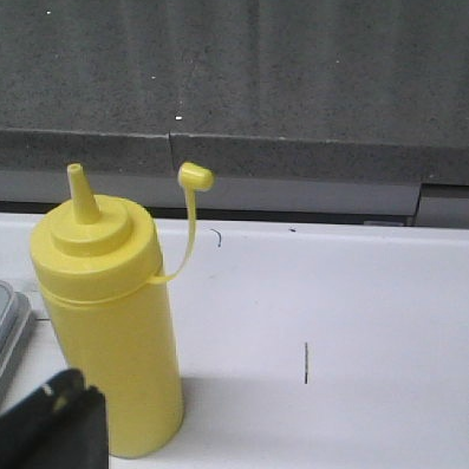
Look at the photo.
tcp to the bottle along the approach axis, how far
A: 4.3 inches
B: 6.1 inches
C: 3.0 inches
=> B
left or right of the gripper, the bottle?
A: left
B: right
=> A
